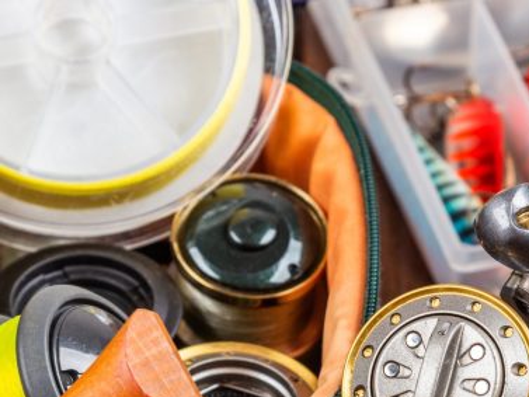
Prompt: What's the camera's distance to the red and white lure at <477, 146>? Report lengths in centimeters.
Response: 82.7 cm

Prompt: Estimate the distance from the camera to the fishing reel spool at <253, 265>. Report lengths in centimeters.
Response: 73.5 cm

Prompt: is the spot at pixel <206, 216> closer than 40 cm to the camera
Return a boolean.
Response: false

